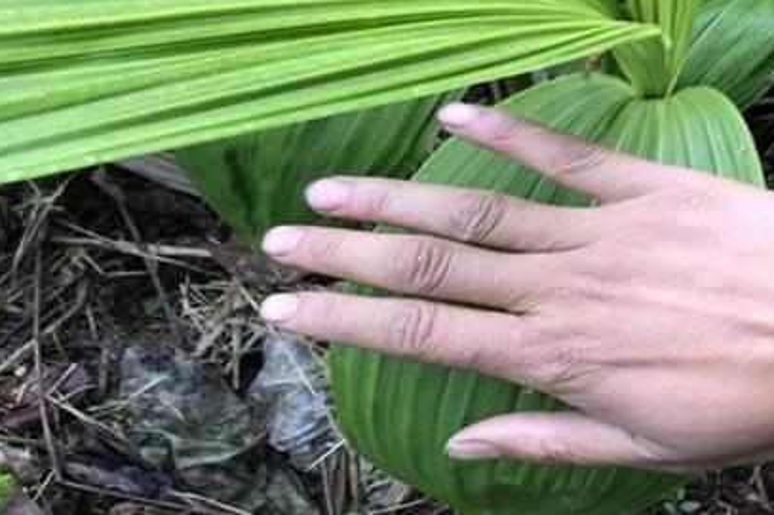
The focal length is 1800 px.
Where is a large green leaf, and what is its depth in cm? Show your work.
Pixel: (453, 398)
Edge pixels: (434, 496), (639, 101)
Size in the image = √((639 - 434)² + (496 - 101)²) = 445 px
Actual size ≈ 12.2 cm
Distance = focal length · actual size / size in the image = 1800 · 12.2 / 445 = 49.3 cm
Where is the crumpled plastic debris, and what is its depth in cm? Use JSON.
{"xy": [204, 436], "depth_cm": 58.0}
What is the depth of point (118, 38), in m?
0.395
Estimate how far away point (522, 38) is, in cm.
43.2
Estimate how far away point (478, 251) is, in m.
0.462
